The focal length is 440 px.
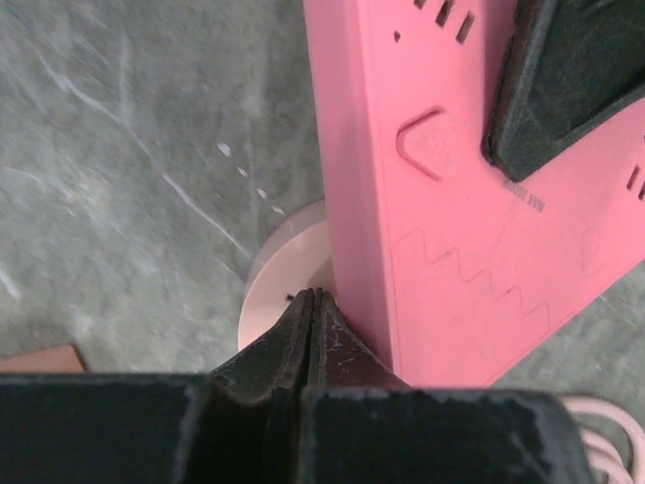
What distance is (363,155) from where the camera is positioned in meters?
0.096

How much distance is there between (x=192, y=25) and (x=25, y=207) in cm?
9.2

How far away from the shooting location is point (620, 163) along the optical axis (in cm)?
12.5

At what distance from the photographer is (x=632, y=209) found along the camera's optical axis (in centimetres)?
13.2

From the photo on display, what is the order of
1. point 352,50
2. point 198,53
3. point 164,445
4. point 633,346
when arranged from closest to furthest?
1. point 164,445
2. point 352,50
3. point 198,53
4. point 633,346

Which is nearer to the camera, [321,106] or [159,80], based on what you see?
[321,106]

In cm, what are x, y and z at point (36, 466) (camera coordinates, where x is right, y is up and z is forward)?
(-2.0, -1.6, 3.1)

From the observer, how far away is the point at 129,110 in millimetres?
158

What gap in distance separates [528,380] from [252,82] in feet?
0.590

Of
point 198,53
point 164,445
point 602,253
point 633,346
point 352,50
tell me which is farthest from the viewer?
point 633,346

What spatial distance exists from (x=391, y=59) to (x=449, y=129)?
20 millimetres

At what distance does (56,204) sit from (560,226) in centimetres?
17.2

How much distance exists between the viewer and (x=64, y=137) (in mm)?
160

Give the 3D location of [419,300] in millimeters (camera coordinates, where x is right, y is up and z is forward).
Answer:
(23, -14, 104)

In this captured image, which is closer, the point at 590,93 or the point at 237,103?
the point at 590,93

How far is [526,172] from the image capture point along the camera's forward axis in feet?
0.341

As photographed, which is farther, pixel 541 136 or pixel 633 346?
pixel 633 346

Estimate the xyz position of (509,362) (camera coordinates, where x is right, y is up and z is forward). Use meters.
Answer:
(0.052, -0.033, 0.120)

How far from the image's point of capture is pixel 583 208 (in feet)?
0.399

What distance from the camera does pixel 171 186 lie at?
168mm

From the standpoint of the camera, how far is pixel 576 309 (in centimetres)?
12.9

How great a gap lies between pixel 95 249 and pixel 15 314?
4.5 cm

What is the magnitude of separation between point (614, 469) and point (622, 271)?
136 mm
